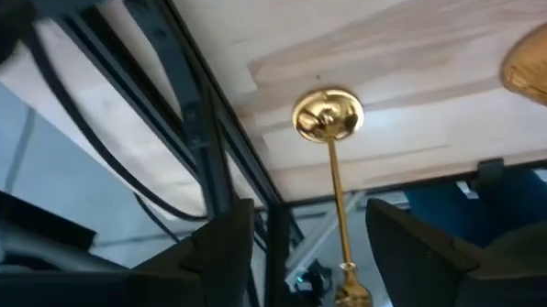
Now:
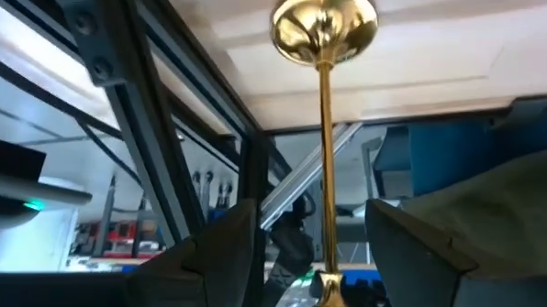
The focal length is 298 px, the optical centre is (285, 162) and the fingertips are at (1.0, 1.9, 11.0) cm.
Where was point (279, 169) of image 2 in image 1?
[297, 240]
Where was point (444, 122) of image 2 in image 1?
[430, 187]
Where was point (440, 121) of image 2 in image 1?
[426, 187]
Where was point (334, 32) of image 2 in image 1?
[335, 115]
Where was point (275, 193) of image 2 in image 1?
[297, 253]
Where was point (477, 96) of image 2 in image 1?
[449, 162]
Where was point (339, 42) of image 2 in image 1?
[339, 122]
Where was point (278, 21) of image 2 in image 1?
[298, 114]
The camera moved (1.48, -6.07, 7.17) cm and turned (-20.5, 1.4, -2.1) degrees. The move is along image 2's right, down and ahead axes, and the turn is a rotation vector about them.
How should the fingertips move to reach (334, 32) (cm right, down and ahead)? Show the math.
Same point in image 1: (335, 115)
Lens distortion: small
Without the rotation = (335, 115) rotated by (20.5, -1.4, 2.1) degrees = (338, -4)
Shift in y = -4 − 32 = -36 px
Pixels from centre = -4 − 162 = -166 px
Depth = (focal length × move down − pixels from centre × move ahead) ÷ shift = (298 × (-6.07) − (-166) × 7.17) ÷ (-36) = (-1808.86 − (-1190.22)) ÷ (-36) = -618.64 ÷ (-36) = 17.2 cm
Right of the camera = (x − centre x) × depth ÷ focal length = (334 − 285) × 17.2 ÷ 298 = 2.8 cm
Down from the camera = (y − centre y) × depth ÷ focal length = (32 − 162) × 17.2 ÷ 298 = -7.5 cm
Offset = (right, down, depth) − fingertips = (2.8, -7.5, 17.2) − (1.0, 1.9, 11.0) = (1.8, -9.4, 6.2) cm
Between the fingers? no
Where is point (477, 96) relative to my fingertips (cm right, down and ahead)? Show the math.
Same point in image 1: (449, 162)
Lens distortion: small
Without the rotation = (449, 162) rotated by (20.5, -1.4, 2.1) degrees = (451, 58)
Shift in y = 58 − 96 = -38 px
Pixels from centre = 58 − 162 = -104 px
Depth = (focal length × move down − pixels from centre × move ahead) ÷ shift = (298 × (-6.07) − (-104) × 7.17) ÷ (-38) = (-1808.86 − (-745.68)) ÷ (-38) = -1063.18 ÷ (-38) = 28.0 cm
Right of the camera ≈ 18.3 cm
Down from the camera ≈ -6.3 cm
Offset = (right, down, depth) − fingertips = (18.3, -6.3, 28.0) − (1.0, 1.9, 11.0) = (17.3, -8.2, 17.0) cm
Between the fingers? no
